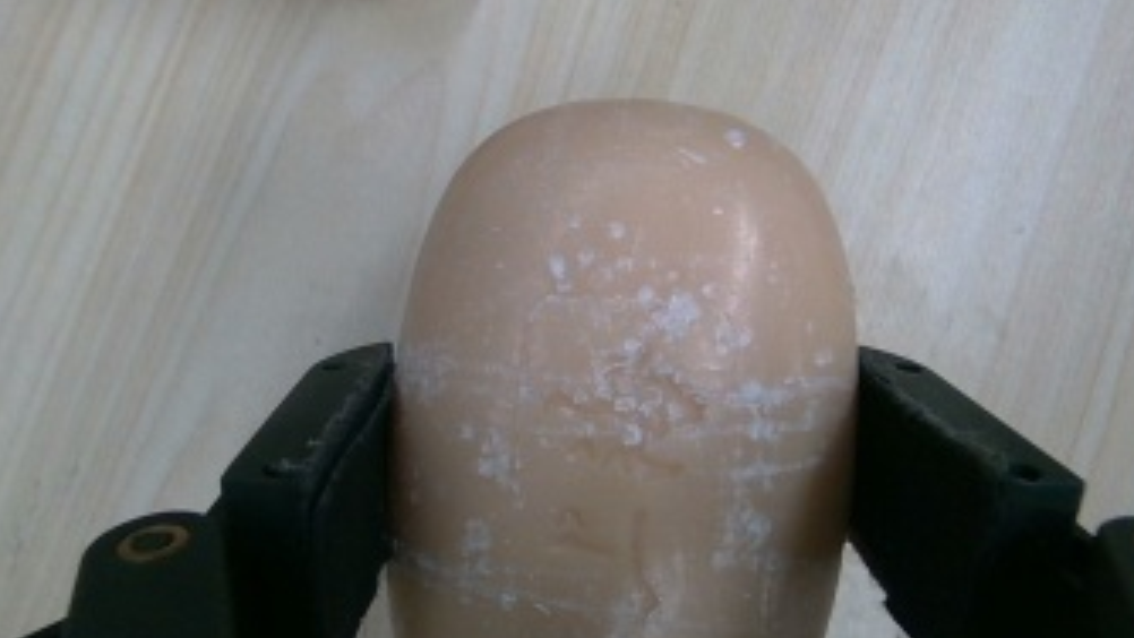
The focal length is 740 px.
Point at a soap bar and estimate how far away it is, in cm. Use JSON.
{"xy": [629, 341], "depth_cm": 7.3}
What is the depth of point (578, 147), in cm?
7.9
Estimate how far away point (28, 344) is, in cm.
15.8
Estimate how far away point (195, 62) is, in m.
0.159
